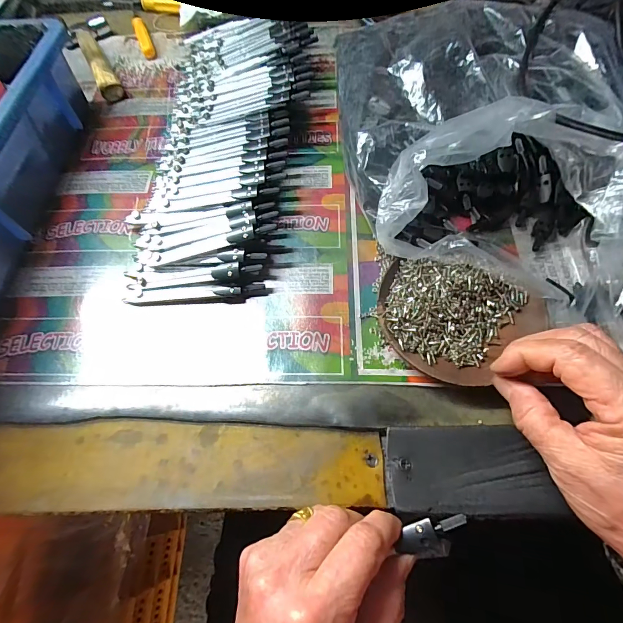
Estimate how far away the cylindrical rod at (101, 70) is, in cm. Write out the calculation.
Edge pixels: (79, 28), (118, 101)
Actual size ≈ 9.8 cm
Apparent size = sqrt((118 - 79)^2 + (101 - 28)^2) = 83 px
Focal length ≈ 360 px
Depth = focal length * actual size / apparent size = 360 * 9.8 / 83 = 42.5 cm
